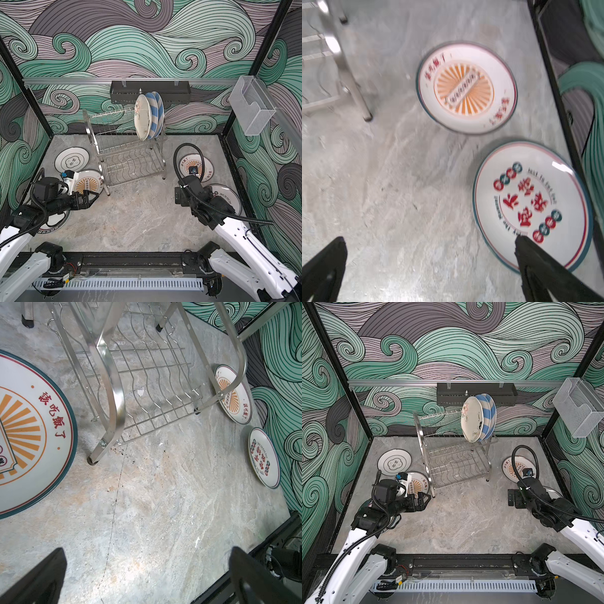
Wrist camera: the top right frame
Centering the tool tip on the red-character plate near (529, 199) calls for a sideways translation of 17.3 cm to the right.
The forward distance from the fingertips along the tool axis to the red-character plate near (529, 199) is 16.3 cm.
